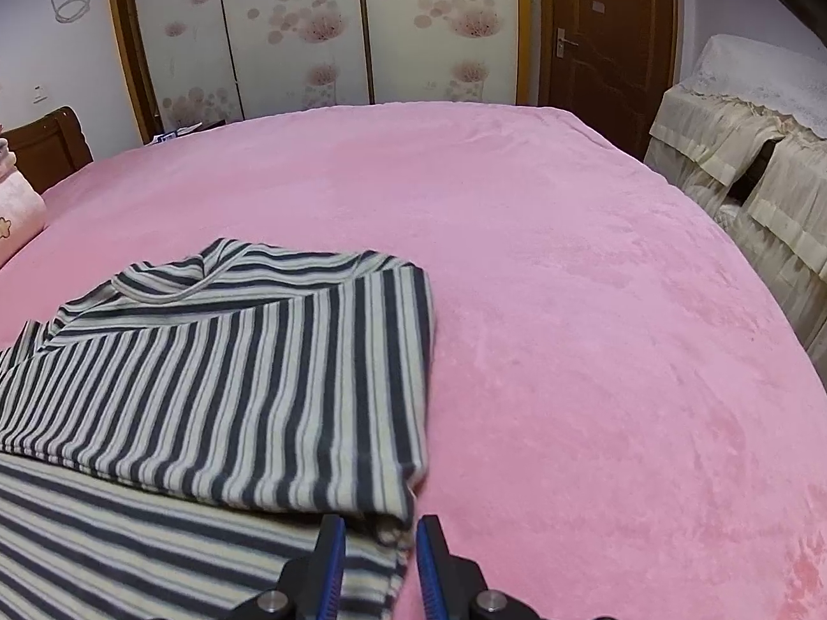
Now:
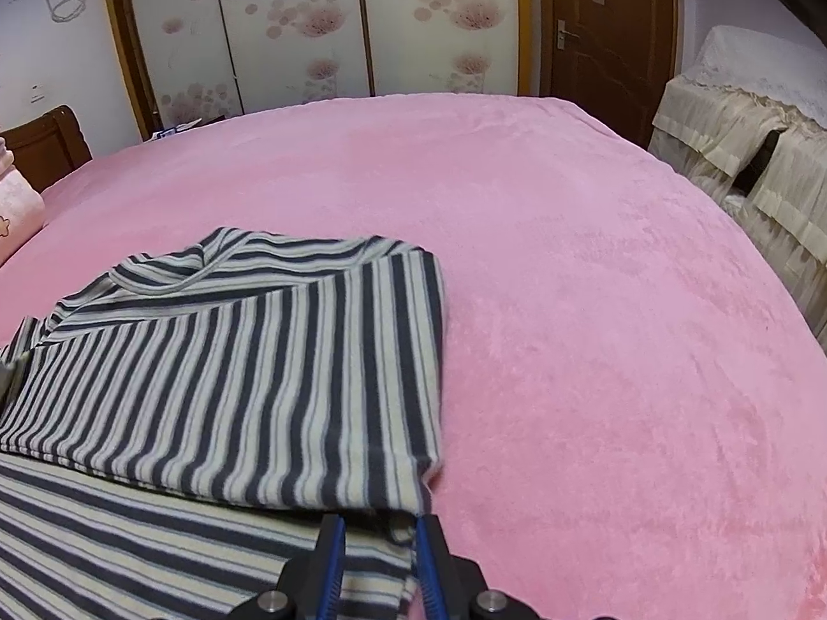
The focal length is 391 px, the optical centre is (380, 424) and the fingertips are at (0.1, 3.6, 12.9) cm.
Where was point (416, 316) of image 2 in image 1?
[405, 329]
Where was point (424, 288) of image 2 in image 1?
[413, 302]
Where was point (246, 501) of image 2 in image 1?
[243, 503]
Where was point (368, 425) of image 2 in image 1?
[358, 432]
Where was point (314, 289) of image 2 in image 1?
[309, 302]
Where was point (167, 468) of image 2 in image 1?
[169, 471]
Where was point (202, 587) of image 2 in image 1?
[203, 584]
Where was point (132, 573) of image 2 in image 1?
[134, 569]
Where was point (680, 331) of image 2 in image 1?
[662, 342]
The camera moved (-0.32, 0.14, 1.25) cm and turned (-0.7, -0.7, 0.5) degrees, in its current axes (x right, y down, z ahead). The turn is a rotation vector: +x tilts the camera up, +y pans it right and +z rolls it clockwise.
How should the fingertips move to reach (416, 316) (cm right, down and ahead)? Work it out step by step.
In image 1: (405, 329)
Lens distortion: small
Corrected for the turn = (405, 329) rotated by (0.7, 0.7, -0.5) degrees = (409, 324)
Shift in y = 324 − 316 = 8 px, too small to triangulate
Depth ≈ 20.9 cm
Right of the camera = (x − centre x) × depth / focal length = (416 − 380) × 20.9 / 391 = 1.9 cm
Down from the camera = (y − centre y) × depth / focal length = (316 − 424) × 20.9 / 391 = -5.8 cm
Offset = (right, down, depth) − fingertips = (1.9, -5.8, 20.9) − (0.1, 3.6, 12.9) = (1.8, -9.4, 8.0) cm
Would the fingertips close on that exact spot? no
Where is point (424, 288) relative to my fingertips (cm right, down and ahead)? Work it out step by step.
In image 1: (413, 302)
Lens distortion: small
Corrected for the turn = (413, 302) rotated by (0.7, 0.7, -0.5) degrees = (417, 296)
Shift in y = 296 − 288 = 8 px, too small to triangulate
Depth ≈ 21.9 cm
Right of the camera ≈ 2.5 cm
Down from the camera ≈ -8.0 cm
Offset = (right, down, depth) − fingertips = (2.5, -8.0, 21.9) − (0.1, 3.6, 12.9) = (2.4, -11.6, 9.0) cm
Would the fingertips close on that exact spot? no
